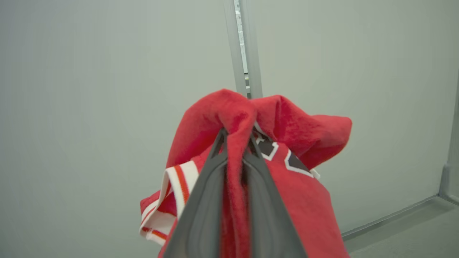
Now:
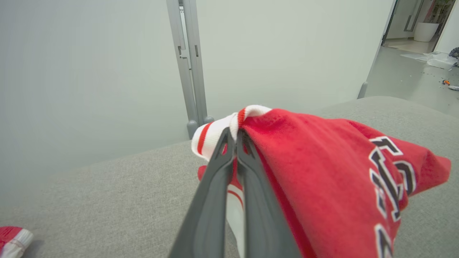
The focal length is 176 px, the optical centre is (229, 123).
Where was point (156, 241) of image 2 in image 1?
out of view
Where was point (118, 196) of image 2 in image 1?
out of view
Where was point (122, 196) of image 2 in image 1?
out of view
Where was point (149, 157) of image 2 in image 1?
out of view
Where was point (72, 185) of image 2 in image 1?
out of view
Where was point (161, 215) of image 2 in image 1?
out of view
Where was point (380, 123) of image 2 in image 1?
out of view
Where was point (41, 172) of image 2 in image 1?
out of view
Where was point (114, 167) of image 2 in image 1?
out of view
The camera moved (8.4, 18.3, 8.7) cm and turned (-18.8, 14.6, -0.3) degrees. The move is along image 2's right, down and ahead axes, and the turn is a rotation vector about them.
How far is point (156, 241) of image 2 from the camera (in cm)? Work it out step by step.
Same point in image 1: out of view, so can't triangulate
Depth by eye ≈ 18.1 cm
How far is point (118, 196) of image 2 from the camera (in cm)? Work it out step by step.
Same point in image 1: out of view, so can't triangulate
Depth by eye ≈ 23.0 cm
